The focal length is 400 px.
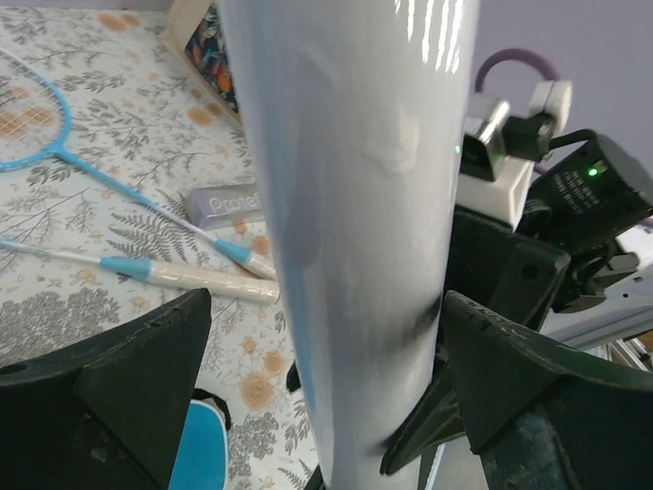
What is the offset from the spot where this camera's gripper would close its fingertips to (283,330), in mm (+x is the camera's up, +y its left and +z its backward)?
(-87, 57, -370)

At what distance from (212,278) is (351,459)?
32.7 cm

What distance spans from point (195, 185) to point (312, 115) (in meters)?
0.50

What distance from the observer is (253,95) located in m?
0.10

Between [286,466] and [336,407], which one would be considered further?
[286,466]

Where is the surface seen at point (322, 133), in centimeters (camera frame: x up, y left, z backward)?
(2.8, 0.1, -9.7)

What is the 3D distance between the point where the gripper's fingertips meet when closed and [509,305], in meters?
0.09

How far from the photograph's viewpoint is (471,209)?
213mm

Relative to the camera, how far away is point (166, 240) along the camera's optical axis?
48.4 cm

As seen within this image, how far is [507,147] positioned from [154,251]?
40.4cm

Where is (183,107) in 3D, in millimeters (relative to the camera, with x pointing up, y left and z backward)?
(221, 228, -621)

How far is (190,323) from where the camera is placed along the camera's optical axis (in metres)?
0.13

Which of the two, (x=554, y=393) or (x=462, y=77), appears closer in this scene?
(x=554, y=393)

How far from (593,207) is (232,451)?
1.257ft

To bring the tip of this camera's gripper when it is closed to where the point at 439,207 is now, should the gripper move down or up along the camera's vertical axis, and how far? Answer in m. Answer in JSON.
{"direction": "up", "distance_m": 0.032}

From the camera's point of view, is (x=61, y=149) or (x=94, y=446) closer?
(x=94, y=446)

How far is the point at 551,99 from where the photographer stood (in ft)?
0.59

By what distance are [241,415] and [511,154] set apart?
374 mm

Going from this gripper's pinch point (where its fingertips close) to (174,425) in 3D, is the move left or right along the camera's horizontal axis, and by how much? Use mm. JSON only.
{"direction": "left", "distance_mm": 43}

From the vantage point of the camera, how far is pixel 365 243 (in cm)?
11.5

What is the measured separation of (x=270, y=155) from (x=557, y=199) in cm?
20.4

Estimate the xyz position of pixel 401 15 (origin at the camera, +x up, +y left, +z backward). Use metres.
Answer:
(0.049, -0.015, -0.083)

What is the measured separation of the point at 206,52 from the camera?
2.067 ft

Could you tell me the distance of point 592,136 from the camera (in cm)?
23.6

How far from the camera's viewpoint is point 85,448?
0.07 metres

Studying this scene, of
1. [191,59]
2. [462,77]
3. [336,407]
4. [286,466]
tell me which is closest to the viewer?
[462,77]

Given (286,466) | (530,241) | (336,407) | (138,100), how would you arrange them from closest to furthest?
(336,407) → (530,241) → (286,466) → (138,100)
